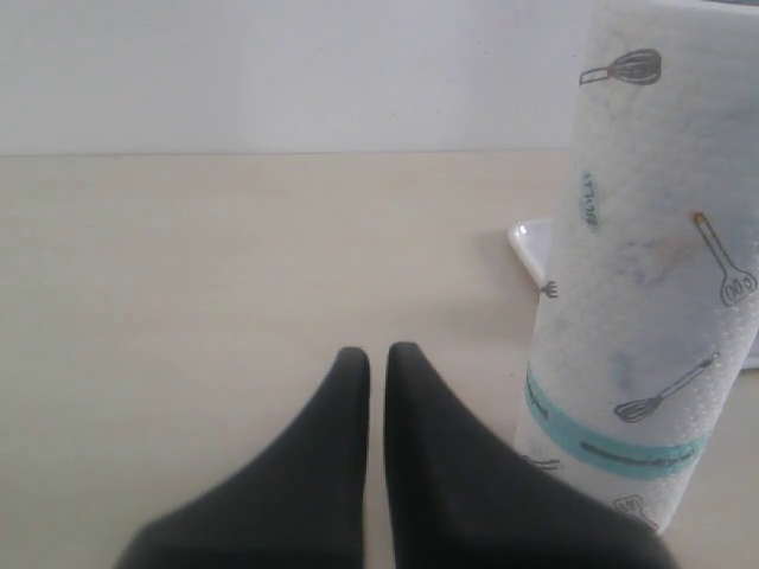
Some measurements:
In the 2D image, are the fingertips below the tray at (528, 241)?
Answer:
yes
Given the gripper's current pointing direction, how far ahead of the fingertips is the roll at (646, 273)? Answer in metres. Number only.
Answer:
0.082
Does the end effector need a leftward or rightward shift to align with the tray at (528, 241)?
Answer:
right
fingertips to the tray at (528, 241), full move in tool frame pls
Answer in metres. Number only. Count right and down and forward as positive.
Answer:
0.127, 0.090, 0.372
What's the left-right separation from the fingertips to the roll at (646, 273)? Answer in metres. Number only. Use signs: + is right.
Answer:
0.089
